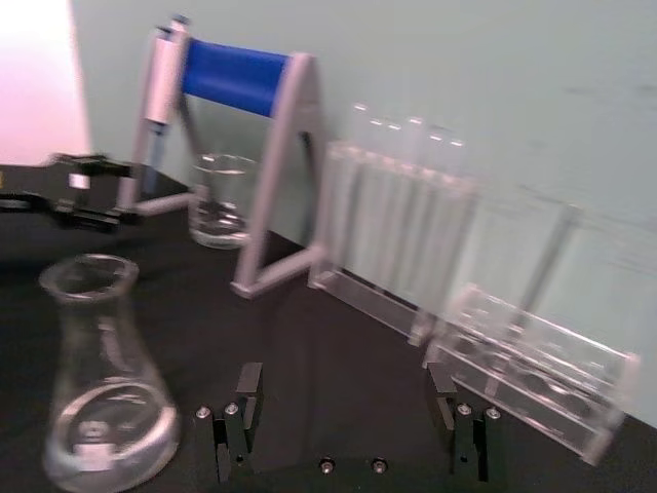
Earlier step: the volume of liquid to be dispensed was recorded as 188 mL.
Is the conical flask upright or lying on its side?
The conical flask is upright.
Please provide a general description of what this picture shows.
The picture shows a robot gripper in front of a dark work surface holding laboratory equipment, including a conical flask, a beaker, a stand with a blue crosspiece, and two clear racks holding tubes.
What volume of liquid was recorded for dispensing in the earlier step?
The recorded volume was 188 mL.
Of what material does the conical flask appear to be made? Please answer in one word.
Glass
Guess how far the point at (494, 220) is from the lens.
16.5 in.
I need to know: is the flask at (101, 382) over 20 in from the camera?
Nope.
Depth reading at the point at (505, 197)?
16.0 in.
